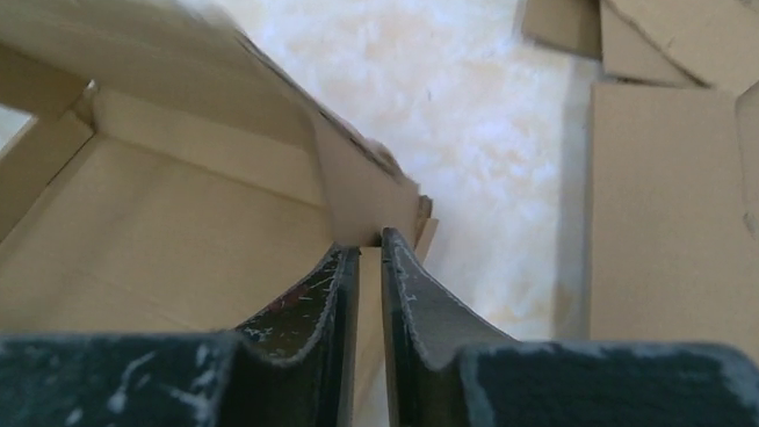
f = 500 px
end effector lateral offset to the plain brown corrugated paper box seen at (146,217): left: 11.5 centimeters
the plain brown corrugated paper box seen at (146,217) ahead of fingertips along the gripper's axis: 6.3 centimeters
